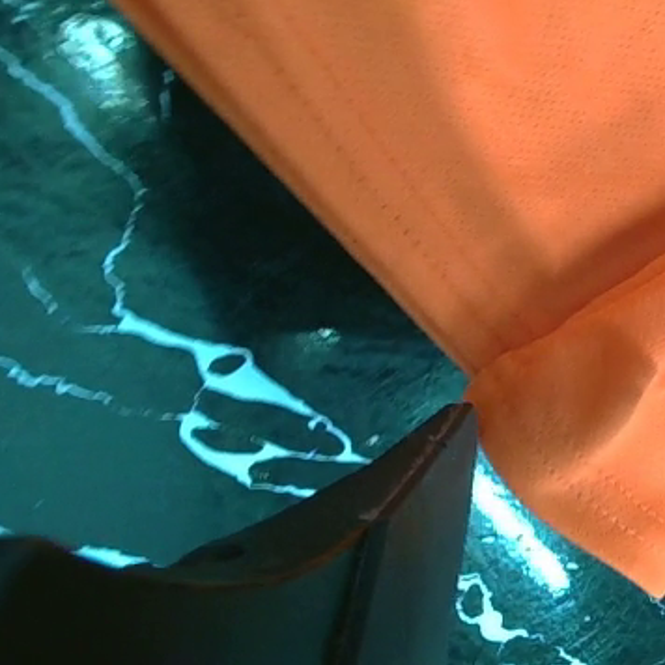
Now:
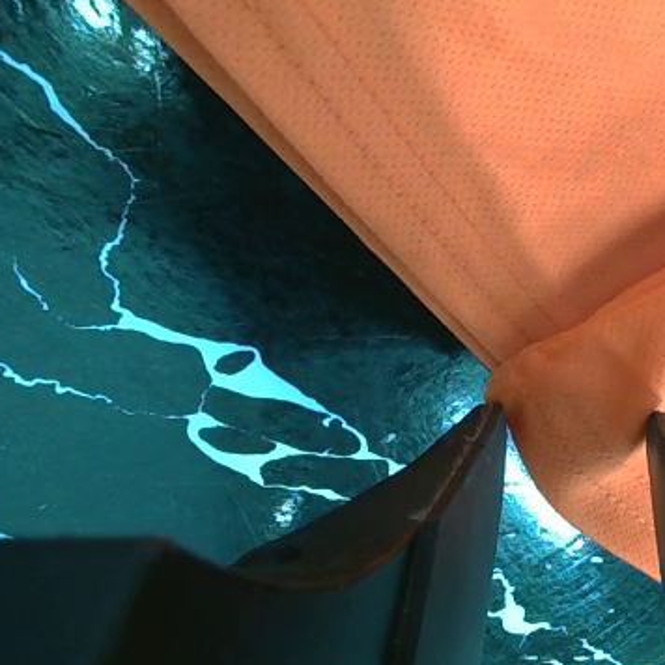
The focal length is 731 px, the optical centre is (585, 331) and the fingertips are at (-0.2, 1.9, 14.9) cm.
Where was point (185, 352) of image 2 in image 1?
[180, 354]
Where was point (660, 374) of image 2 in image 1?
[627, 377]
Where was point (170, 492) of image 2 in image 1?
[162, 490]
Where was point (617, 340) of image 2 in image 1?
[585, 346]
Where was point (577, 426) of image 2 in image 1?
[549, 428]
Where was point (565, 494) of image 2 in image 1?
[538, 494]
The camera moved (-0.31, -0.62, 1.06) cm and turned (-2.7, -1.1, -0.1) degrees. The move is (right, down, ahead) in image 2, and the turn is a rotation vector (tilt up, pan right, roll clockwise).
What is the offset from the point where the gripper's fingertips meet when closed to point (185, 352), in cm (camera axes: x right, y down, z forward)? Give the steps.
In image 1: (180, 354)
Lens distortion: small
With the camera's turn undone = (180, 354) rotated by (2.7, 1.1, 0.1) degrees = (198, 319)
Parallax in y = 319 - 352 = -33 px
Pixels from centre = 319 - 331 = -12 px
Depth = (focal length · move down - pixels from centre · move ahead) / parallax = (731 · (-0.62) - (-12) · 1.06) / (-33) = (-453.22 - (-12.72)) / (-33) = -440.5 / (-33) = 13.3 cm
Right of the camera = (x - centre x) · depth / focal length = (185 - 585) · 13.3 / 731 = -7.3 cm
Down from the camera = (y - centre y) · depth / focal length = (352 - 331) · 13.3 / 731 = 0.4 cm
From the fingertips = (right, down, depth) - fingertips = (-7.3, 0.4, 13.3) - (-0.2, 1.9, 14.9) = (-7.1, -1.5, -1.6) cm
Between the fingers? no
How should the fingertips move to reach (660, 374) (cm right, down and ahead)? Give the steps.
In image 1: (627, 377)
Lens distortion: small
With the camera's turn undone = (627, 377) rotated by (2.7, 1.1, 0.1) degrees = (641, 343)
Parallax in y = 343 - 374 = -31 px
Pixels from centre = 343 - 331 = 12 px
Depth = (focal length · move down - pixels from centre · move ahead) / parallax = (731 · (-0.62) - 12 · 1.06) / (-31) = (-453.22 - 12.72) / (-31) = -465.94 / (-31) = 15.0 cm
Right of the camera = (x - centre x) · depth / focal length = (660 - 585) · 15.0 / 731 = 1.5 cm
Down from the camera = (y - centre y) · depth / focal length = (374 - 331) · 15.0 / 731 = 0.9 cm
From the fingertips = (right, down, depth) - fingertips = (1.5, 0.9, 15.0) - (-0.2, 1.9, 14.9) = (1.7, -1.0, 0.1) cm
Between the fingers? maybe
